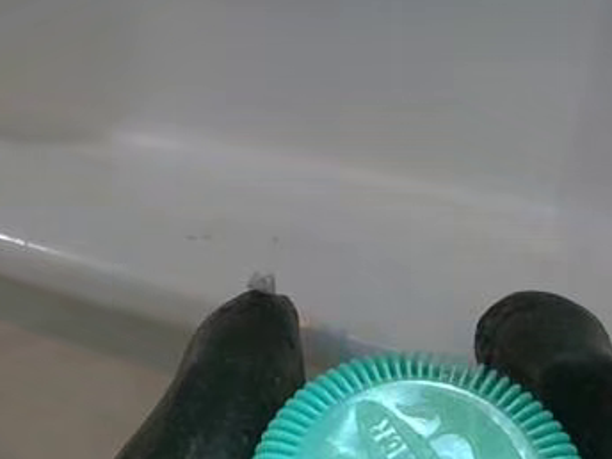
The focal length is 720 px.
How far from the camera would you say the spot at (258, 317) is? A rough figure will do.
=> roughly 84 mm
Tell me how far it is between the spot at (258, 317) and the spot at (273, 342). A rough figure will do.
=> roughly 5 mm
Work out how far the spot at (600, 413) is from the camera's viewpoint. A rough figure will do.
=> roughly 67 mm
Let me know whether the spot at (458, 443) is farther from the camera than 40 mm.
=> yes
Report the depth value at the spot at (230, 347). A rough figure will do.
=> roughly 77 mm
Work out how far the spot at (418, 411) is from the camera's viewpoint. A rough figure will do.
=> roughly 67 mm
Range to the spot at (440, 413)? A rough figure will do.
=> roughly 66 mm
